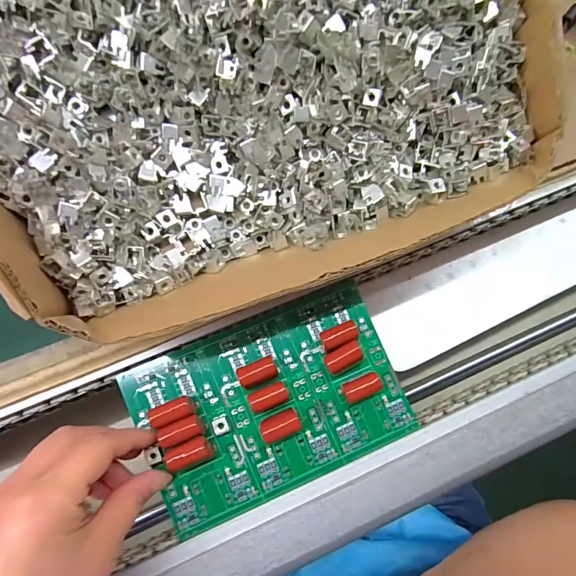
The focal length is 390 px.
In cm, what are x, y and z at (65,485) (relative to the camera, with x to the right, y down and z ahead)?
(-11.1, 10.1, 20.0)

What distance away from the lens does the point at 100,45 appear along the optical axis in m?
0.258

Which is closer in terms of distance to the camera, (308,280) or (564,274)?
(308,280)

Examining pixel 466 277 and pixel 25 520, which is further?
pixel 466 277

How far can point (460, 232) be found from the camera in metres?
0.311

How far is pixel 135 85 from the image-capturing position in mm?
260

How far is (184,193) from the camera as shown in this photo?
27.5cm

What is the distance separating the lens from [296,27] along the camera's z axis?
0.827ft

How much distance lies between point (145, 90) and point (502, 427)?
324mm

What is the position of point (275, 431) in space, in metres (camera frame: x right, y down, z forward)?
(-0.007, 0.097, 0.252)

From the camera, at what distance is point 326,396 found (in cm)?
27.8

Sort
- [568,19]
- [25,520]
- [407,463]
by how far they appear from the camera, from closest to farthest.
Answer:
1. [25,520]
2. [407,463]
3. [568,19]

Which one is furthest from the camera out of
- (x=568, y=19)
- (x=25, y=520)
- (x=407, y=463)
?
(x=568, y=19)

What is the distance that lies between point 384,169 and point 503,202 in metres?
0.080

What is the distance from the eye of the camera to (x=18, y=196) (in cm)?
25.0

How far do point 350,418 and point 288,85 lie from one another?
0.740ft

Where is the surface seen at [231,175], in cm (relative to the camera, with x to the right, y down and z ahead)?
(-3.6, -7.3, 27.9)

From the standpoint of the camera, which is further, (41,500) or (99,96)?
(99,96)

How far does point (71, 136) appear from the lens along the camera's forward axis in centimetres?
25.3

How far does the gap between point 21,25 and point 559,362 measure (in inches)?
16.31

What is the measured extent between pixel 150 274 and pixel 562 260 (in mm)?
366

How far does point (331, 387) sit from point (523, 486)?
4.989ft

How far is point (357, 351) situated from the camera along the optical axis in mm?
261
